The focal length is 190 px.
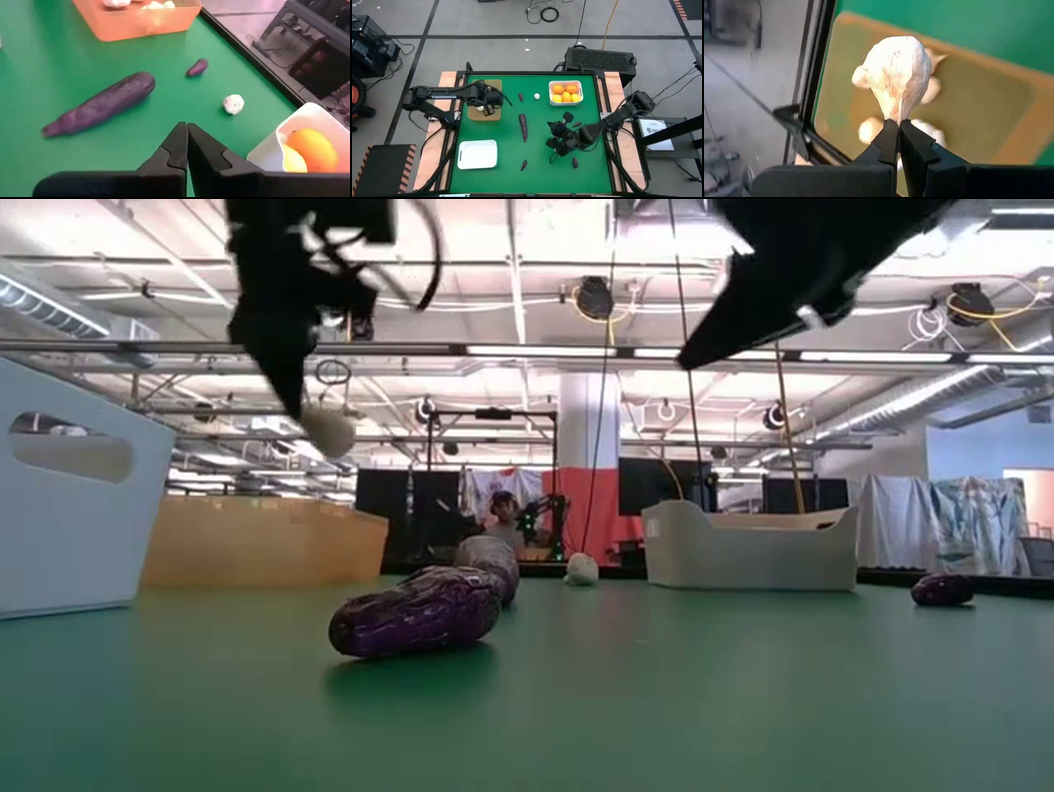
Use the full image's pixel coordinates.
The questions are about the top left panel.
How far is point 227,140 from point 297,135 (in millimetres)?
107

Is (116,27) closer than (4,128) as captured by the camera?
No

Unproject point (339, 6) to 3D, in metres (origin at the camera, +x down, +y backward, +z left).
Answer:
(-0.938, -1.984, -1.686)

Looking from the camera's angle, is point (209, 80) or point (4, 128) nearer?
point (4, 128)

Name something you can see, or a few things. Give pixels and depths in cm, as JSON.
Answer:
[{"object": "long purple eggplant", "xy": [101, 102], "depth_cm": 24.3}]

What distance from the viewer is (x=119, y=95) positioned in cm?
25.6

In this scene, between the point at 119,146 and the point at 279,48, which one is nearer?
the point at 119,146

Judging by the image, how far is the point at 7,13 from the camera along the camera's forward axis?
0.332 m

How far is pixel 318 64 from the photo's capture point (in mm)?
2075

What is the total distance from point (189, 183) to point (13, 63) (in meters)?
0.305

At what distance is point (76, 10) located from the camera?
401 millimetres

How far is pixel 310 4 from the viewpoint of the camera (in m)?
2.232

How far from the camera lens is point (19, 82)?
0.853 ft

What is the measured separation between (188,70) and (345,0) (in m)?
2.467

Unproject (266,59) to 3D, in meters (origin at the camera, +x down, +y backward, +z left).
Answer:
(-0.450, -2.266, -1.064)

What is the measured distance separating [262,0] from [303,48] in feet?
4.567

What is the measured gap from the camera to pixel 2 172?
193 mm

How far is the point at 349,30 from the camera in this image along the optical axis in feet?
6.361
